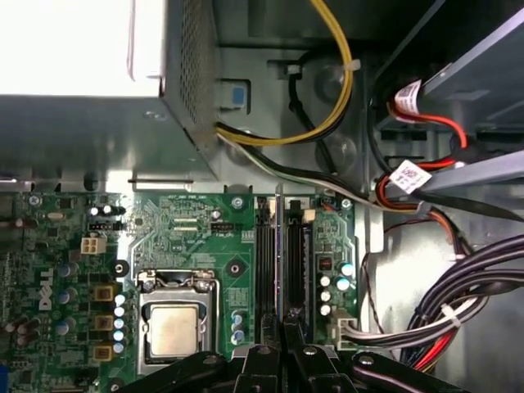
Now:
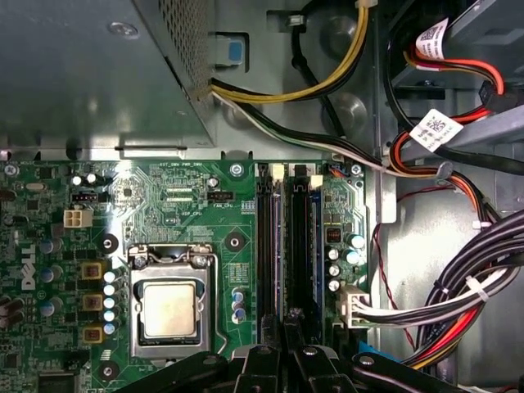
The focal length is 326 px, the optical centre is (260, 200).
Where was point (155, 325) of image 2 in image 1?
[161, 345]
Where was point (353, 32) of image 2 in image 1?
[342, 82]
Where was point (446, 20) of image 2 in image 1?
[419, 81]
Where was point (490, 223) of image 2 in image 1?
[464, 256]
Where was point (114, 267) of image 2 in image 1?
[124, 290]
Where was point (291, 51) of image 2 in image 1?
[289, 97]
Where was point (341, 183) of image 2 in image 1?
[332, 216]
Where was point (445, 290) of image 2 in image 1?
[424, 316]
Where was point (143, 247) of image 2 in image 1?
[151, 272]
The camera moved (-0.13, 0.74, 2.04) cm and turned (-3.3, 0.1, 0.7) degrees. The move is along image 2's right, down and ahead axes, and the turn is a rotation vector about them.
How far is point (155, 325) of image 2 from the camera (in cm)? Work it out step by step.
In image 1: (161, 345)
Lens distortion: small
With the camera's turn undone = (161, 345) rotated by (3.3, -0.1, -0.7) degrees = (164, 324)
Disparity in x = 164 − 155 = 9 px, too small to triangulate
Estimated depth ≈ 18.6 cm
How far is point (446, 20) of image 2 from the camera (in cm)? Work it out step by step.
In image 1: (419, 81)
Lens distortion: small
With the camera's turn undone = (419, 81) rotated by (3.3, -0.1, -0.7) degrees = (420, 57)
Disparity in y = 57 − 20 = 37 px
Pixels from centre = 57 − 200 = -143 px
Depth = (focal length × move down − pixels from centre × move ahead) ÷ disparity = (326 × 0.74 − (-143) × 2.04) ÷ 37 = (241.24 − (-291.72)) ÷ 37 = 532.96 ÷ 37 = 14.4 cm
